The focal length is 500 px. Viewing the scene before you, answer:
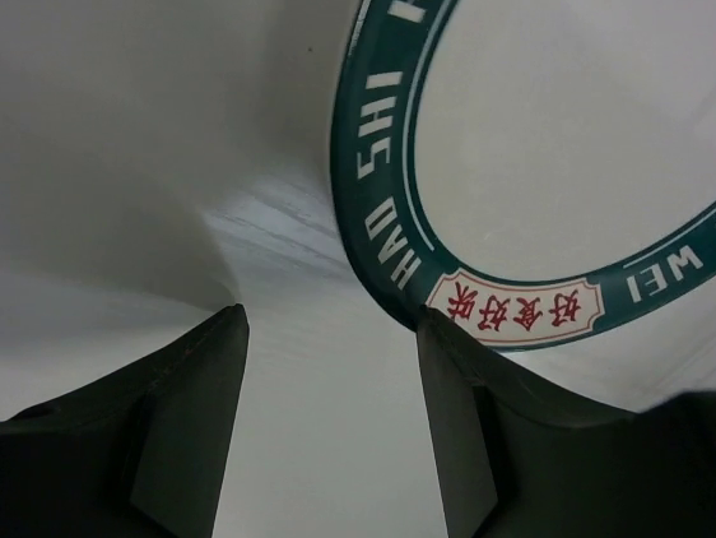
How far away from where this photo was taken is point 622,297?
0.189 metres

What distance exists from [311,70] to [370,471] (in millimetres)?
202

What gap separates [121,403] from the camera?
0.253 ft

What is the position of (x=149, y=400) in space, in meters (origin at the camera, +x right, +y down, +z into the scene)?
(-0.034, 0.021, 0.080)

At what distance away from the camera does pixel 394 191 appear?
0.130 meters

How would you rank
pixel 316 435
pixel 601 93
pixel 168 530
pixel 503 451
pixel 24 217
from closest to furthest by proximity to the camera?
pixel 503 451
pixel 168 530
pixel 24 217
pixel 601 93
pixel 316 435

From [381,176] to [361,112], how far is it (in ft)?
0.062

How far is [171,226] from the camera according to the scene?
12.7 centimetres

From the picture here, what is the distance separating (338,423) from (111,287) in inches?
4.57

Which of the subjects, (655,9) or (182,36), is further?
(655,9)

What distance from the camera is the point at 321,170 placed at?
0.129 metres

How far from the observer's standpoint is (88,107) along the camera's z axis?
0.334 ft

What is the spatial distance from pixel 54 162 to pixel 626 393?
29.3 cm

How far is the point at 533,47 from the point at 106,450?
0.122 meters

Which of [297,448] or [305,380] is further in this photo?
[297,448]

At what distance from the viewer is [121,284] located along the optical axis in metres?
0.134

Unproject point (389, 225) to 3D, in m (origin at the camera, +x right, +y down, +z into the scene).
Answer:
(0.008, -0.012, 0.135)

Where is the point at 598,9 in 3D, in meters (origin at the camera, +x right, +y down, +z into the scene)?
(0.058, -0.063, 0.119)

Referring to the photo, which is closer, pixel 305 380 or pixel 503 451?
pixel 503 451

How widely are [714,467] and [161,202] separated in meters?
0.117

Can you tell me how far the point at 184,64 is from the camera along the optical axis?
10.2 centimetres

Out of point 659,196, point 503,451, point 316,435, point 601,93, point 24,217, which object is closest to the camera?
point 503,451

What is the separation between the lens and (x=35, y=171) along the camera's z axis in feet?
0.352
